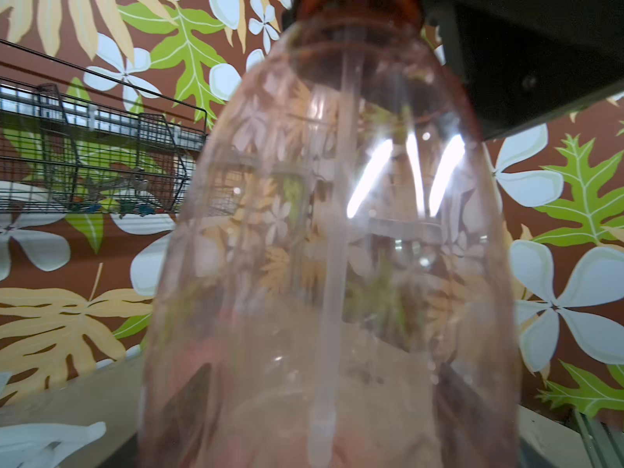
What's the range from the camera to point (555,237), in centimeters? about 49.1cm
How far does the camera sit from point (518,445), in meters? about 0.057m
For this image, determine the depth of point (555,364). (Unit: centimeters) about 51.1cm
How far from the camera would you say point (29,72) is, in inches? about 13.9in
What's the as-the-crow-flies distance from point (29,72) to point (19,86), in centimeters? about 2.2cm
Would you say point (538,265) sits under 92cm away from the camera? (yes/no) yes
